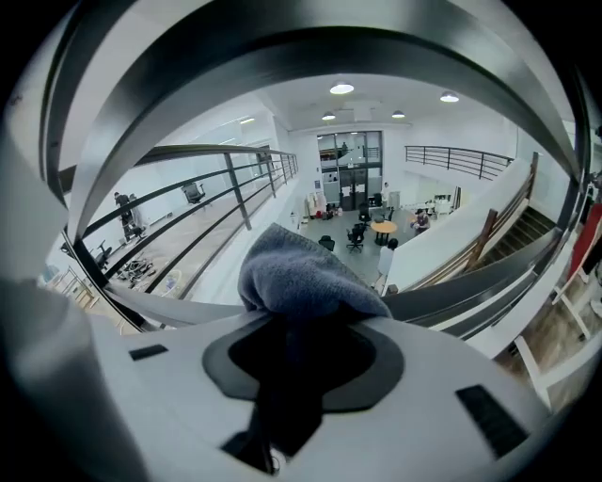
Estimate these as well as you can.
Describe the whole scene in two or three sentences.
A fisheye view looks down from an upper level into a bright, white-walled indoor space with railings, a staircase on the right and ceiling lights. On the floor below there are office chairs, a round table and a few people, with tall glazed doors at the far end. In the foreground, a pale gripper with a dark central part holds or touches a bunched blue-grey cloth.
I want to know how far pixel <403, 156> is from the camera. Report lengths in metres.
about 6.22 metres
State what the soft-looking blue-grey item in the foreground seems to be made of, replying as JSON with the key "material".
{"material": "fabric"}
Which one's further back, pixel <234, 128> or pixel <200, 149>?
pixel <234, 128>
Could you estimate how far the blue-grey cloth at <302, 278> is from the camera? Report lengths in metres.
about 0.09 metres
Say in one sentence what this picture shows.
It shows a wide-angle view from a gripper with a blue-grey cloth in front of it, overlooking a white, two-level workspace with railings and stairs.
